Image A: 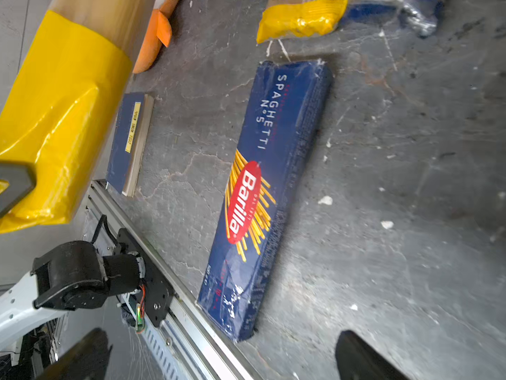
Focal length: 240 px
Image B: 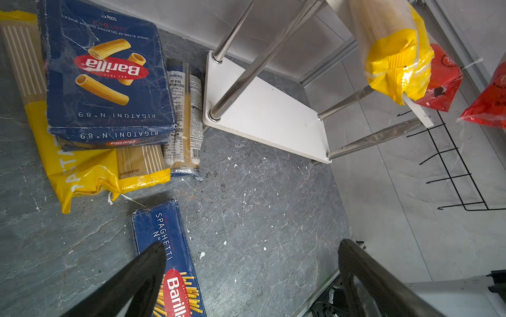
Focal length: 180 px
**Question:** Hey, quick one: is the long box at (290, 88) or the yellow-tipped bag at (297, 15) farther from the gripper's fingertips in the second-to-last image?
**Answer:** yellow-tipped bag

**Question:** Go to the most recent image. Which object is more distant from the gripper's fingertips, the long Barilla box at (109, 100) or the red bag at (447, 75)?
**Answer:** red bag

